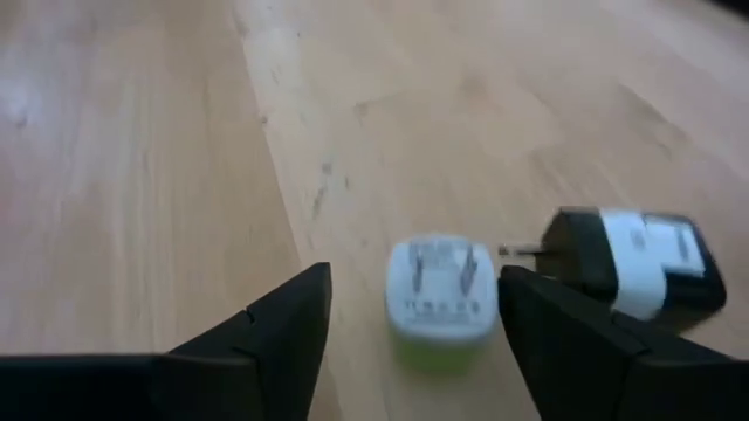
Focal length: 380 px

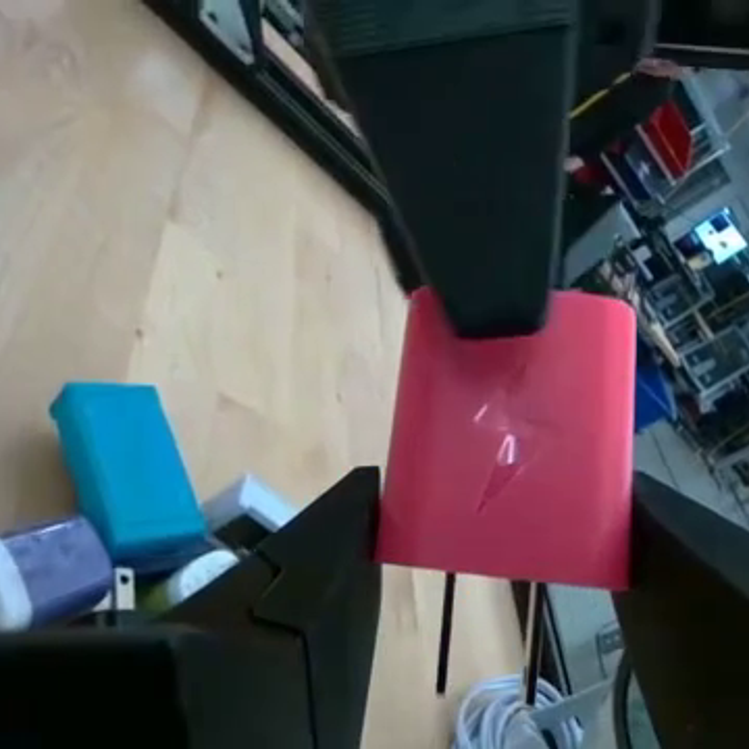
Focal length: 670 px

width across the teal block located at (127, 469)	3.6cm.
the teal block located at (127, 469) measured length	6.8cm.
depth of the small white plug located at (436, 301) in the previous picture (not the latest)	9.2cm.
